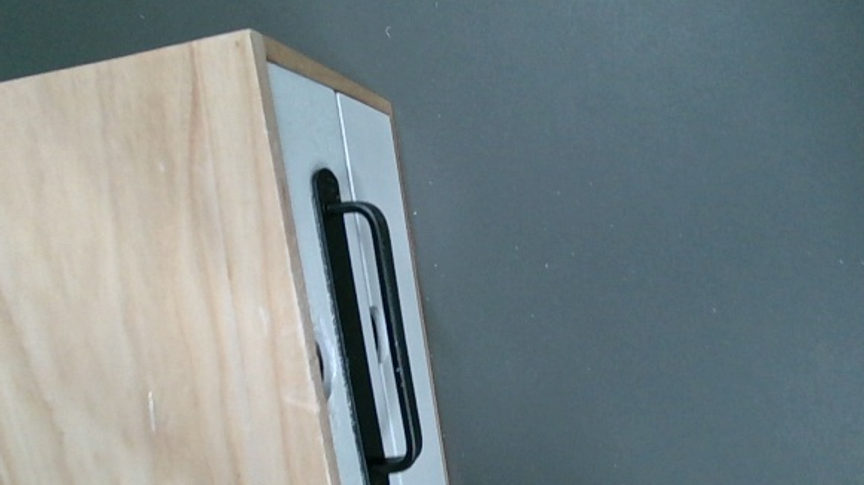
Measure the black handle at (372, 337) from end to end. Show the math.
Physical size ≈ 16.5 cm
Endpoints: (348, 201), (397, 472)
Size in pixels = sqrt((397 - 348)^2 + (472 - 201)^2) = 275 px
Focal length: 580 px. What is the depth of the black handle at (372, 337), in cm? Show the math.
Depth = focal length * physical size / size in pixels = 580 * 16.5 / 275 = 34.8 cm
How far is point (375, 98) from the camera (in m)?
0.443
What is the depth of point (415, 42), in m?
0.467
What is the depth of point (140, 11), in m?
0.502
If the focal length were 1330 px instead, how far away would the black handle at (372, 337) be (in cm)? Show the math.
Depth = focal length * physical size / size in pixels = 1330 * 16.5 / 275 = 79.8 cm
